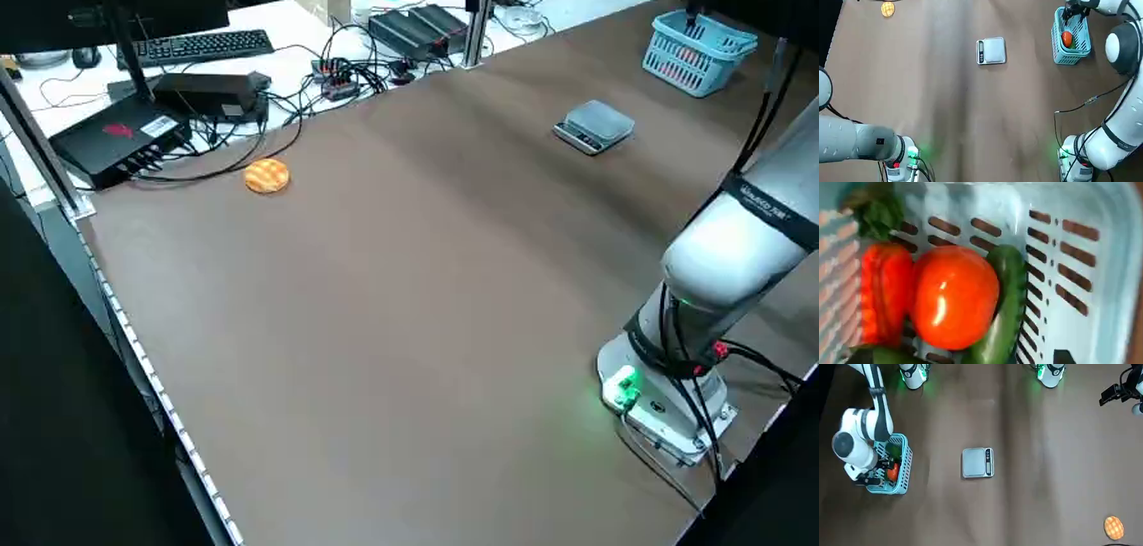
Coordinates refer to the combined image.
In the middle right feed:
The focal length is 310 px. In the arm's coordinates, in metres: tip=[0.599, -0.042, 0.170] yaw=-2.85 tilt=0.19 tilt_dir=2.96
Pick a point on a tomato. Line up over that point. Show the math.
Tomato: pixel (955, 297)
Going straight down, the gripper lands at: (952, 292)
Gap right in the picture ~ 0.002 m
Gap up in the picture ~ -0.004 m
Picture right, in the arm's axes = (cos(yaw), sin(yaw)) = (cos(-2.85), sin(-2.85)) = (-0.958, -0.287)
Picture up, in the arm's axes = (-sin(yaw), cos(yaw)) = (0.287, -0.958)
Move = gap right * picture right + gap up * picture up = 0.002 * (-0.958, -0.287) + (-0.004) * (0.287, -0.958) = (-0.003, 0.003) m
Goal = tip + move = (0.599, -0.042) + (-0.003, 0.003) = (0.596, -0.039) m
Distance to move = sqrt((-0.003)**2 + 0.003**2) = 0.004 m
Lined up before moving (within 0.02 m)? 0.004 < 0.02, so yes
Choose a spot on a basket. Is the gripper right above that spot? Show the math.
Basket: pixel (1107, 292)
Going straight down, the gripper lands at: (952, 292)
Gap right in the picture ~ 0.087 m
Gap up in the picture ~ 0.020 m
Picture right, in the arm's axes = (cos(yaw), sin(yaw)) = (cos(-2.85), sin(-2.85)) = (-0.958, -0.287)
Picture up, in the arm's axes = (-sin(yaw), cos(yaw)) = (0.287, -0.958)
Move = gap right * picture right + gap up * picture up = 0.087 * (-0.958, -0.287) + 0.020 * (0.287, -0.958) = (-0.078, -0.044) m
Goal = tip + move = (0.599, -0.042) + (-0.078, -0.044) = (0.521, -0.086) m
Distance to move = sqrt((-0.078)**2 + (-0.044)**2) = 0.090 m
Lined up (within 0.02 m)? 0.090 >= 0.02, so no
